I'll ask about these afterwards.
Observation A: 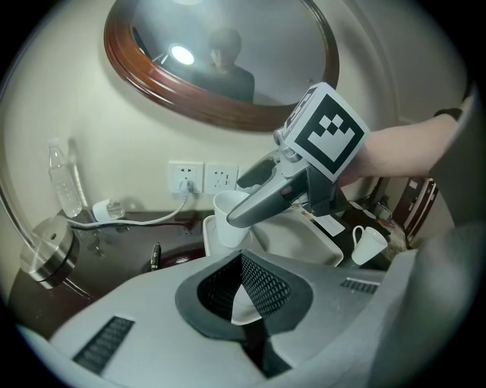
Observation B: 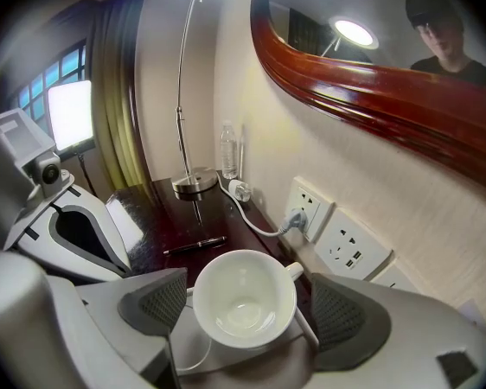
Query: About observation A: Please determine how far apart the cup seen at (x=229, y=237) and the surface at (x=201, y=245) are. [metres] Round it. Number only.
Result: 0.08
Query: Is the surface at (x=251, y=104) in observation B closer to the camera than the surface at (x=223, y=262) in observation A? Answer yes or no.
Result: No.
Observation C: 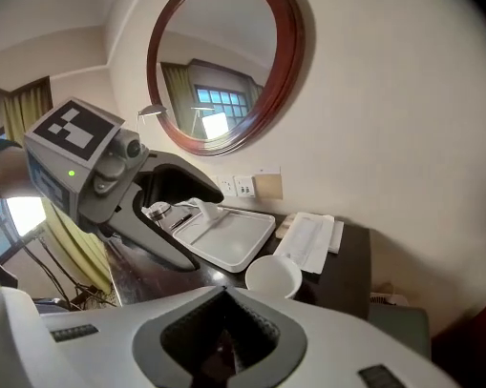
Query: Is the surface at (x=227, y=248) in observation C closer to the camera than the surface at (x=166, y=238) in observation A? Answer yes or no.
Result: No.
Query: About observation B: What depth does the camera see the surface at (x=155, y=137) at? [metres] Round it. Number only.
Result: 0.88
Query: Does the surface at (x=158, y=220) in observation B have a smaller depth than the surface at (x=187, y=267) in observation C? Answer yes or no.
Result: No.
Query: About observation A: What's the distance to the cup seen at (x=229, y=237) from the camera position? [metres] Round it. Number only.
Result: 0.20
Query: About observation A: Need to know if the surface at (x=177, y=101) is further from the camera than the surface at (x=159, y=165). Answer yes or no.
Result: No.
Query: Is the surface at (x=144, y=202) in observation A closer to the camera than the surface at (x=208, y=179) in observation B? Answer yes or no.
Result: Yes.
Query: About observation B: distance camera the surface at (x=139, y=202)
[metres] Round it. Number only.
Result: 0.40
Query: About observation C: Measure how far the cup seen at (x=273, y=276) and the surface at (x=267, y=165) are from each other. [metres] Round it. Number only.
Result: 0.36
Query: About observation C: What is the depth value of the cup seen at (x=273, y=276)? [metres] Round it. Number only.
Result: 0.22
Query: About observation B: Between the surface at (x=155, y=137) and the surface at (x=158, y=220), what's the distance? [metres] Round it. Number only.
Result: 0.89
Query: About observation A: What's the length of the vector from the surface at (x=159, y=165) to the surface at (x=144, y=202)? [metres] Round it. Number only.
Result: 0.12
